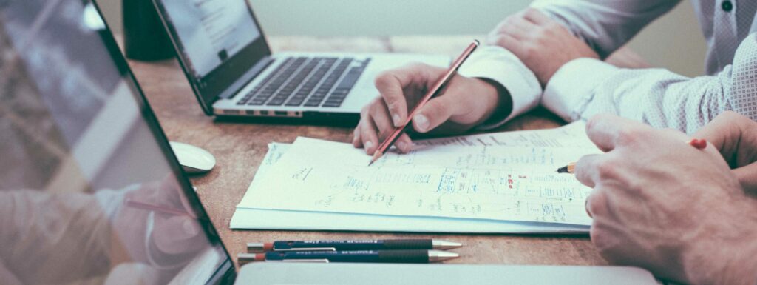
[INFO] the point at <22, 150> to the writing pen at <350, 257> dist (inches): 8.3
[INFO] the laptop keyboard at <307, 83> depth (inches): 32.2
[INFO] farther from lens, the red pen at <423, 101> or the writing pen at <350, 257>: red pen
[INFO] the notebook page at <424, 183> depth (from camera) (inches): 23.2
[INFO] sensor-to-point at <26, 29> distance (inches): 15.6
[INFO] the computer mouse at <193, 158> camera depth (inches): 25.3
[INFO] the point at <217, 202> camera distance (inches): 23.1
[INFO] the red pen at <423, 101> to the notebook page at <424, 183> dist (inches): 4.3
